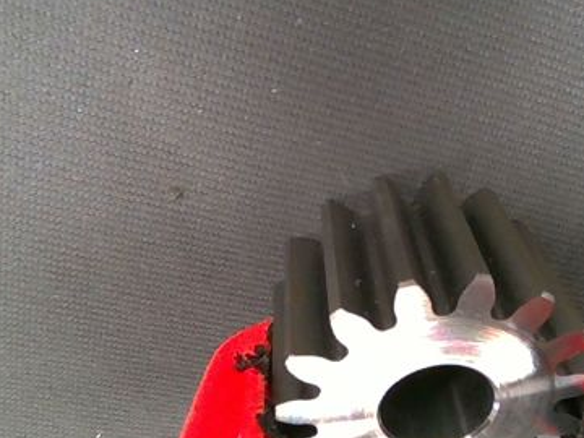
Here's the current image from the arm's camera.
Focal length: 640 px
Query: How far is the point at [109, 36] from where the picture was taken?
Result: Roughly 8.2 centimetres.
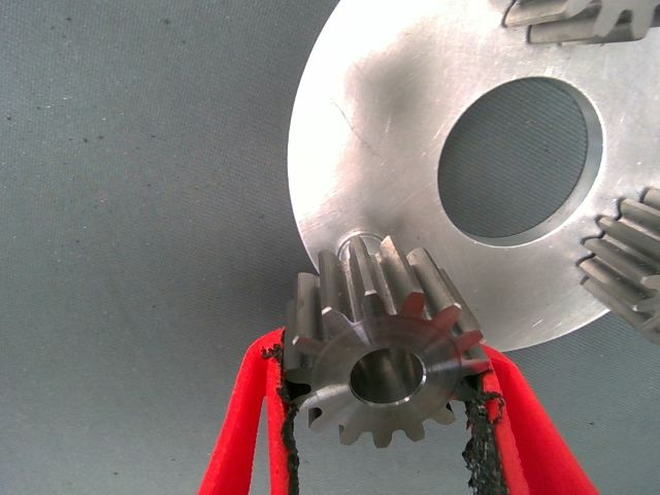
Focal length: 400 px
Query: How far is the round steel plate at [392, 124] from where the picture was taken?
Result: Roughly 11.5 centimetres.
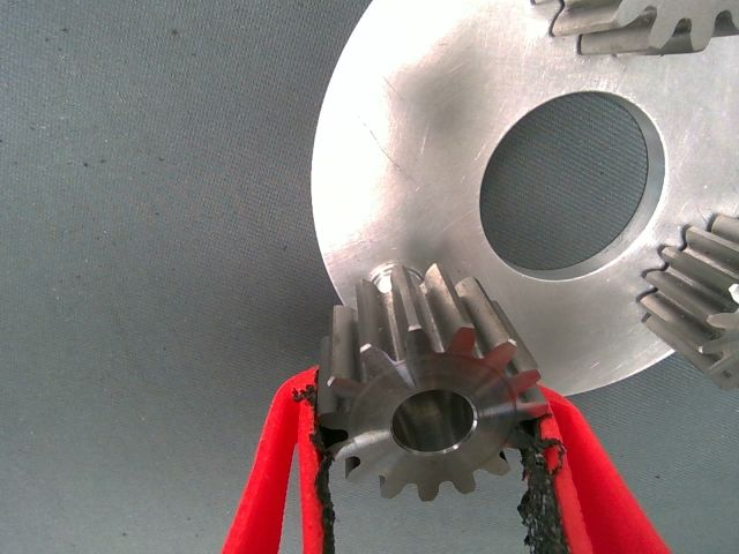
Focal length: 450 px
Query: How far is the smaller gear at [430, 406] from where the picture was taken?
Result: Roughly 8.2 centimetres.
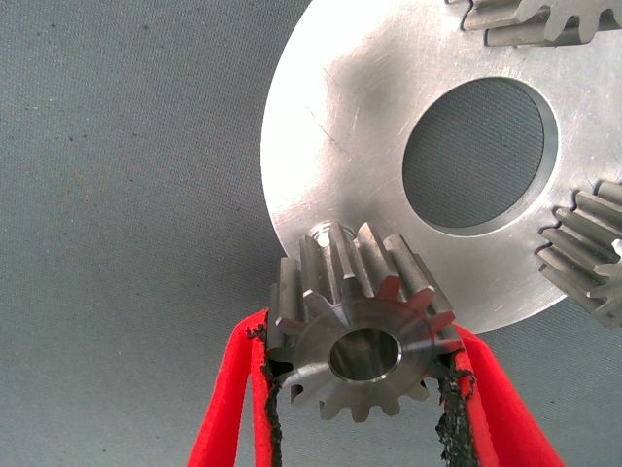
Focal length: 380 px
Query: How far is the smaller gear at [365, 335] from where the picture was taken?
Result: Roughly 8.2 centimetres.
